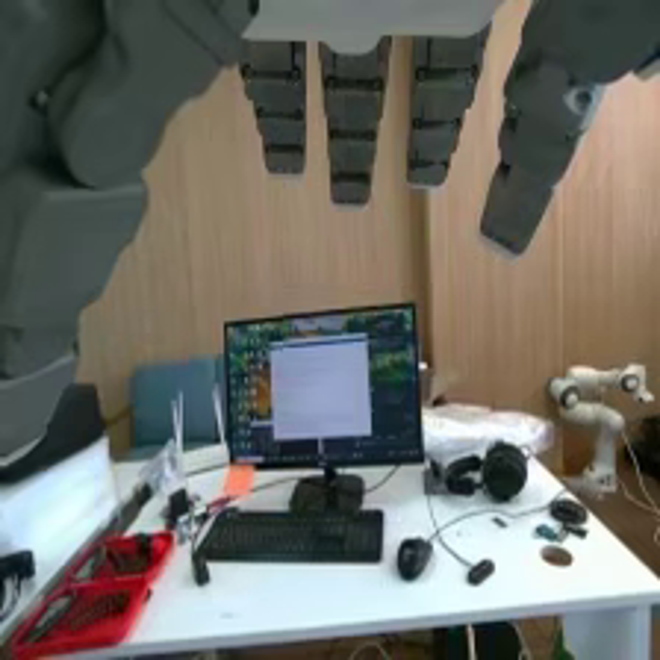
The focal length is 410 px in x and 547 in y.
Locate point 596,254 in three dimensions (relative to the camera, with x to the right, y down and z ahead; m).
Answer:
(1.733, -0.367, 2.645)

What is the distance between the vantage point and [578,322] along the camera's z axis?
2.664 meters

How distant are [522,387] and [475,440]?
168.6cm

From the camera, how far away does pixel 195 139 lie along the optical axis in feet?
8.810

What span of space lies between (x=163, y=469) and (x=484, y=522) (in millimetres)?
877

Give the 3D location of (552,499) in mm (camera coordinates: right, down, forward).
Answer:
(548, 323, 1006)

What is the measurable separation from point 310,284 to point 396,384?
1.744 m

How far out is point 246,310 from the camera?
275.7 centimetres

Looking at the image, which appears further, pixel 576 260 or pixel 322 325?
pixel 576 260

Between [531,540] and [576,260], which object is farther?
[576,260]

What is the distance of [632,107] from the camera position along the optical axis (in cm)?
257.8

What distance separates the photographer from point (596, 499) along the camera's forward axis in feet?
8.210

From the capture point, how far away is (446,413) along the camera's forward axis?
1.219 meters

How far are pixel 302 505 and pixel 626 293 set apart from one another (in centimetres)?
262.5

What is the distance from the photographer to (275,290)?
9.020ft

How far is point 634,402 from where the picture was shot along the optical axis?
272.7 cm

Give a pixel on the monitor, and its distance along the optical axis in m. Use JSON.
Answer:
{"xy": [393, 390], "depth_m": 1.069}

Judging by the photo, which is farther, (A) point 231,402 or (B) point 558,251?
(B) point 558,251
